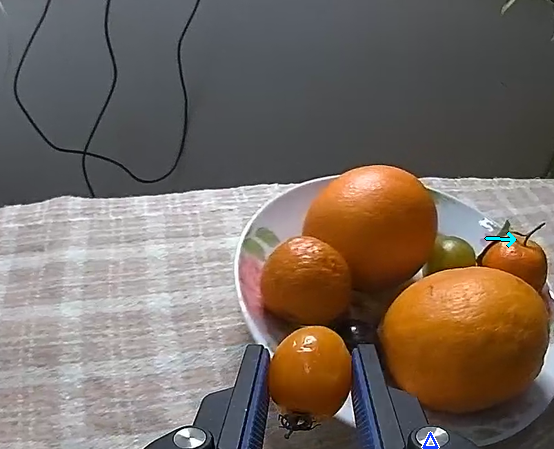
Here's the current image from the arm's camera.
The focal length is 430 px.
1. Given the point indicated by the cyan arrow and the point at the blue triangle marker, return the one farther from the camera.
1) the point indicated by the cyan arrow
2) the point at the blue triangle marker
1)
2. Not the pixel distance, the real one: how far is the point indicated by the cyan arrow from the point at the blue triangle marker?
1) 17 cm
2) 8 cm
1)
